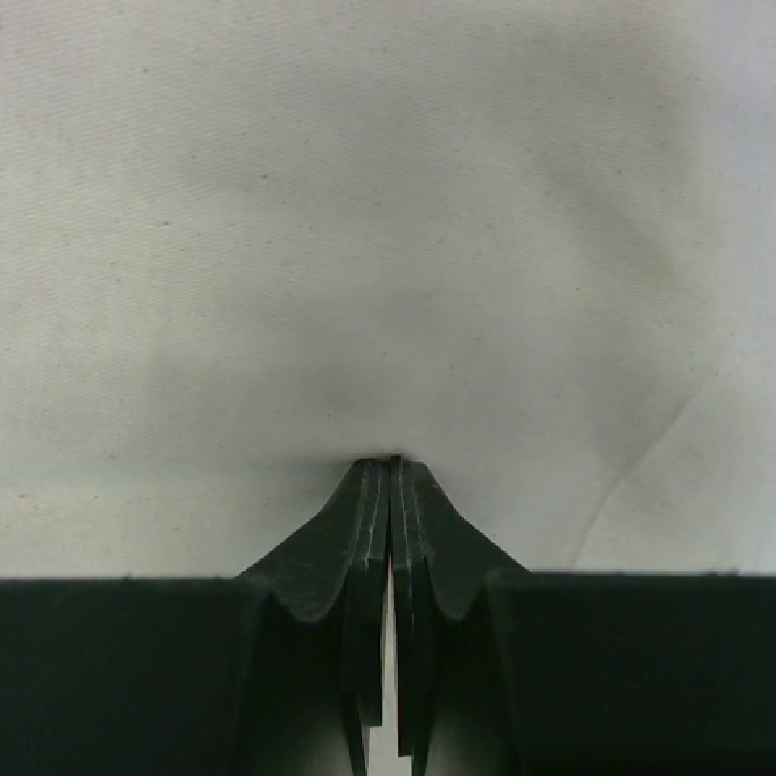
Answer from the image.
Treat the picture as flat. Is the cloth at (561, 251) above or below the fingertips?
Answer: above
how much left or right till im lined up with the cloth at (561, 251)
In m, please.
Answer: right by 0.041
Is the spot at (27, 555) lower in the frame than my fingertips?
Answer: yes
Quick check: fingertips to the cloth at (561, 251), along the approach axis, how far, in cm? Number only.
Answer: 3.3
